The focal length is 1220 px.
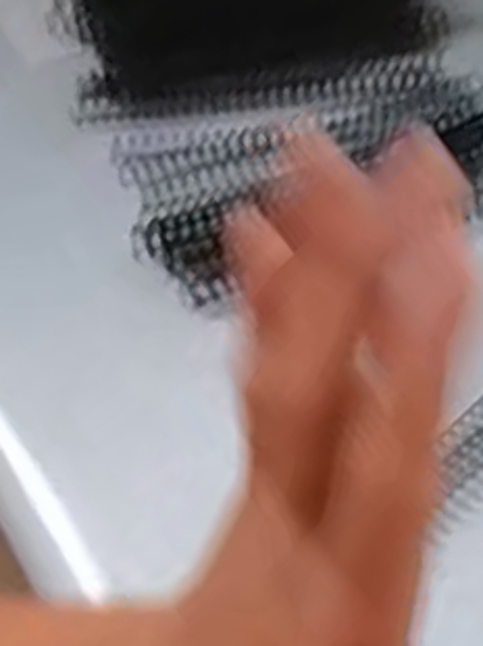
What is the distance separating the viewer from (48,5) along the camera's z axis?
2.001 feet

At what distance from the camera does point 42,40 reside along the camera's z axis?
0.59 metres

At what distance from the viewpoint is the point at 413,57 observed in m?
0.58

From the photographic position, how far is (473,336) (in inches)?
8.25

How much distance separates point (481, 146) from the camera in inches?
20.66
